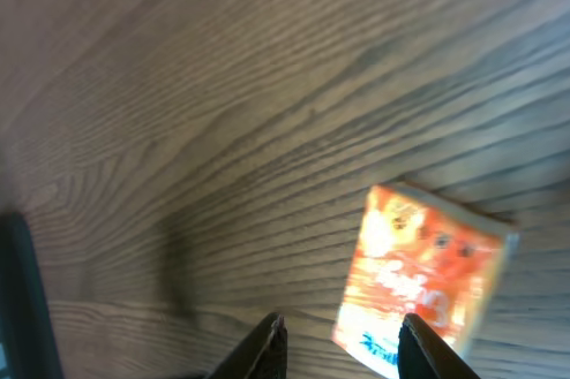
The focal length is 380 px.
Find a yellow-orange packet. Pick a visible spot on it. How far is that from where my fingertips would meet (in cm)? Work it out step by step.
Where the fingertips would meet: at (339, 333), depth ~ 9.5 cm
Yellow-orange packet: at (432, 250), depth ~ 14.0 cm
Ahead = object depth - fingertip depth = 14.0 - 9.5 = 4.5 cm
Right of the fingertips ~ 3.4 cm
Down from the fingertips ~ -1.5 cm
Distance = sqrt(ahead**2 + right**2 + down**2) = sqrt(4.5**2 + 3.4**2 + (-1.5)**2) = 5.8 cm
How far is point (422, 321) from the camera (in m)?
0.086
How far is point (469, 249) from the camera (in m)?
0.134
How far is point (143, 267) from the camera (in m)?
0.294
